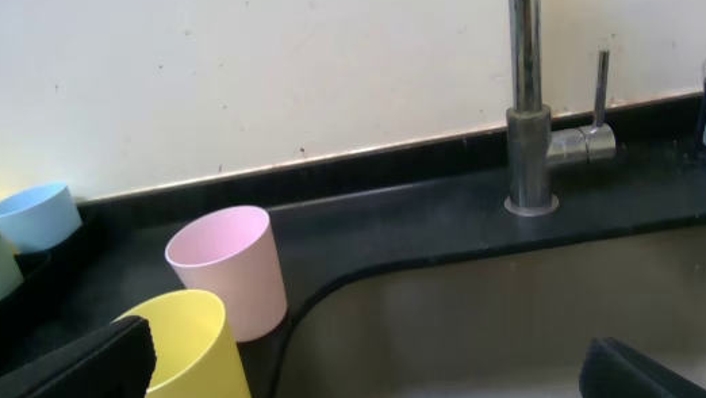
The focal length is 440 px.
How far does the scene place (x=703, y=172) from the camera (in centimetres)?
40.1

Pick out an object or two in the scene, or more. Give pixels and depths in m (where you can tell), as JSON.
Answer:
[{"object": "pink cup", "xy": [226, 268], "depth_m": 0.299}, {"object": "yellow cup", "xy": [191, 356]}, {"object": "tap", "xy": [526, 96], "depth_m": 0.364}]

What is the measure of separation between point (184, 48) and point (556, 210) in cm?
40.9

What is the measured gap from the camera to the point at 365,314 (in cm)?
38.9

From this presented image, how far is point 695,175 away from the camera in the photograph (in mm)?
399

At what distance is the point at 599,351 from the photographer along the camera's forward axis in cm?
9.2

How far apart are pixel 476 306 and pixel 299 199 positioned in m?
0.237

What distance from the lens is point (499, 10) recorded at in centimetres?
43.4

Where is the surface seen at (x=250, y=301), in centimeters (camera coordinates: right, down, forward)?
(-7.2, 7.3, 31.8)

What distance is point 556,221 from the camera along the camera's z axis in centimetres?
38.6

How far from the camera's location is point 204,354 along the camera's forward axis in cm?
21.0

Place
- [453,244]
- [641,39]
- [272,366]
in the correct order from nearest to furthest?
[272,366] → [453,244] → [641,39]

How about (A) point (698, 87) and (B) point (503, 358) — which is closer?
(B) point (503, 358)

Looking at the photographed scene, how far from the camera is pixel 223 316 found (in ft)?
0.762

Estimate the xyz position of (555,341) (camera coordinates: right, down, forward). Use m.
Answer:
(0.187, 0.132, 0.402)

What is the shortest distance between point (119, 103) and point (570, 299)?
0.508 meters

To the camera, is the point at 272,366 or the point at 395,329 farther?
the point at 395,329

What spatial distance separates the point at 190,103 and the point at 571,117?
420 millimetres
